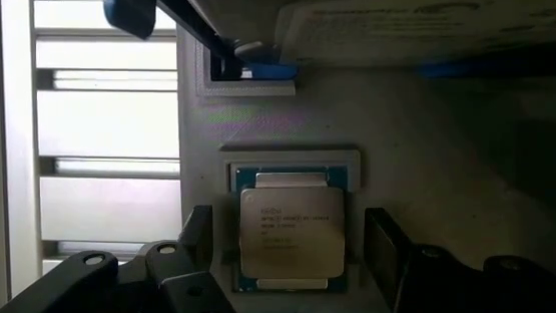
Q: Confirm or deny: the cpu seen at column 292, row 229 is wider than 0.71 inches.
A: Yes
